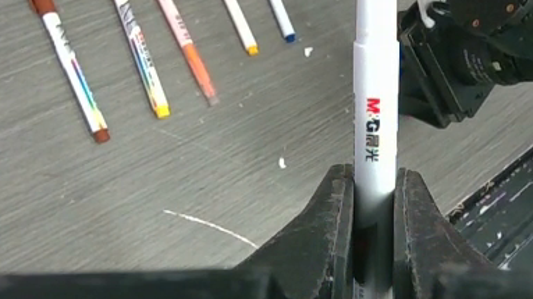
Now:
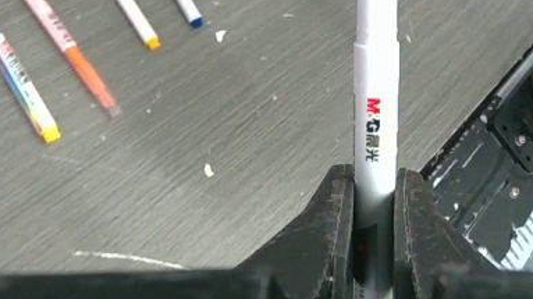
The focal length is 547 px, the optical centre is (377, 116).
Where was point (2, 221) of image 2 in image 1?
[115, 174]
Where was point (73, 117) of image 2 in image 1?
[181, 100]
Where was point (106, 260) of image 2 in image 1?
[187, 223]
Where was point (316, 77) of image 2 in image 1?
hidden
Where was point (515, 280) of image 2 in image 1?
on the gripper
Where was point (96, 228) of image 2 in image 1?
[185, 194]
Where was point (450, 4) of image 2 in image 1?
hidden
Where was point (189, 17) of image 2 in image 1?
[285, 32]
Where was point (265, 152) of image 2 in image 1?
[332, 155]
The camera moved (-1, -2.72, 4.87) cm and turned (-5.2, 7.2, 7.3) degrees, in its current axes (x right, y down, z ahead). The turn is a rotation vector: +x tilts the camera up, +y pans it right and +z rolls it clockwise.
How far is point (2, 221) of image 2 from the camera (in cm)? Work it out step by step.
In image 1: (115, 174)
Lens distortion: too large to triangulate
Depth by eye ≈ 30.8 cm
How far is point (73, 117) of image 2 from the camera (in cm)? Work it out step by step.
In image 1: (181, 100)
Lens distortion: small
With the camera's turn undone = (181, 100) rotated by (5.2, -7.2, -7.3) degrees = (95, 79)
Disparity in y = 79 - 117 = -38 px
Pixels from centre = 79 - 116 = -37 px
Depth = (focal length × move down - pixels from centre × move ahead) / disparity = (547 × (-2.72) - (-37) × 4.87) / (-38) = (-1487.84 - (-180.19)) / (-38) = -1307.65 / (-38) = 34.4 cm
